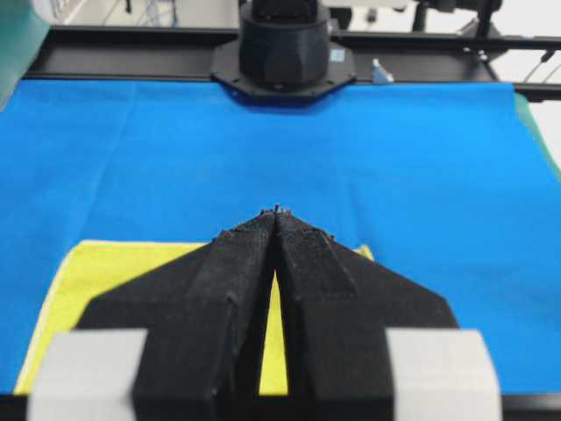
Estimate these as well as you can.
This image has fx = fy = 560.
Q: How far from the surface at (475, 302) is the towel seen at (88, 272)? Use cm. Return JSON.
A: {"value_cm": 32.6}
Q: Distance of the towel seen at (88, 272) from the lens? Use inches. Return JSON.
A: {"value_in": 18.3}
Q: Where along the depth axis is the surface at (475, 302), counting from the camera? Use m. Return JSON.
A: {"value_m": 0.472}
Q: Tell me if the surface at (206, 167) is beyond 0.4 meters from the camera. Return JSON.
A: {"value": true}
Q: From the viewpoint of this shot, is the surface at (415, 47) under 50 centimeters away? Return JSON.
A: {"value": false}
